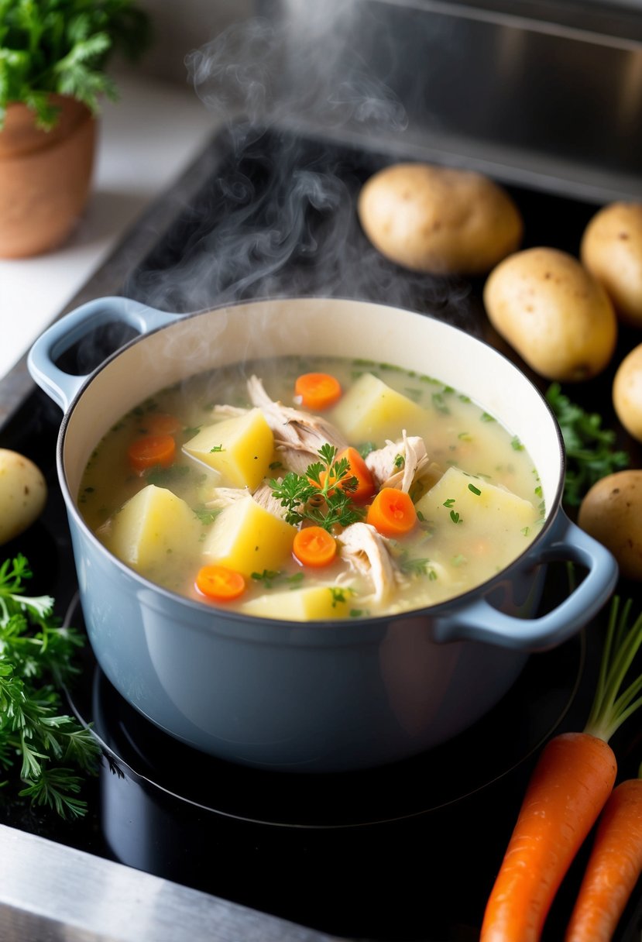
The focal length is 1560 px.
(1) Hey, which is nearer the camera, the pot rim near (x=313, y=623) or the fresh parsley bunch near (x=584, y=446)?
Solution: The pot rim is closer to the camera.
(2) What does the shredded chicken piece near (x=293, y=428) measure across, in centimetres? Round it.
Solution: I'd estimate 2 cm.
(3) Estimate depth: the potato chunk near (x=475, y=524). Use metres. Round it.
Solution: 0.70 m or so.
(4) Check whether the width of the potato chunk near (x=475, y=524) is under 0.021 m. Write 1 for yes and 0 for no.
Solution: 0
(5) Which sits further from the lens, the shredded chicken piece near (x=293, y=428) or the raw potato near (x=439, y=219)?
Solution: The raw potato sits farther back.
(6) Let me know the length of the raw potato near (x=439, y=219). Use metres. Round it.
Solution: close to 0.10 m
